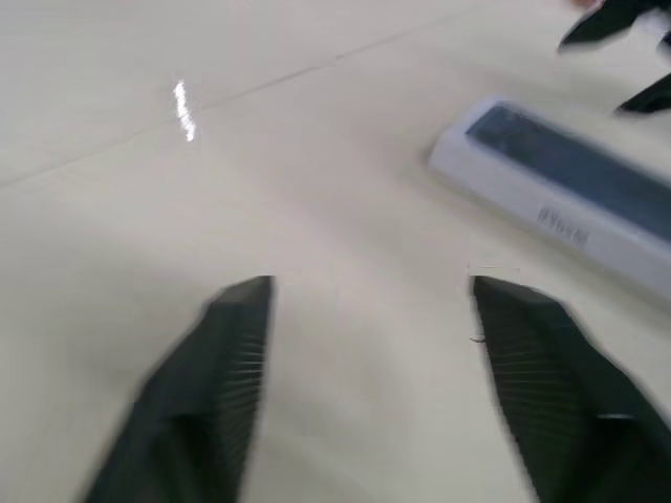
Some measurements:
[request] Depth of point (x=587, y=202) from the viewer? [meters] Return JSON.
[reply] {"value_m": 0.232}
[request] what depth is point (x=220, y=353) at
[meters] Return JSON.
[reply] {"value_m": 0.066}
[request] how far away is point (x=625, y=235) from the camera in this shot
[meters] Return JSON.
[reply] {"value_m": 0.223}
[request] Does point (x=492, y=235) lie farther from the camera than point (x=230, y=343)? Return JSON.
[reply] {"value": true}
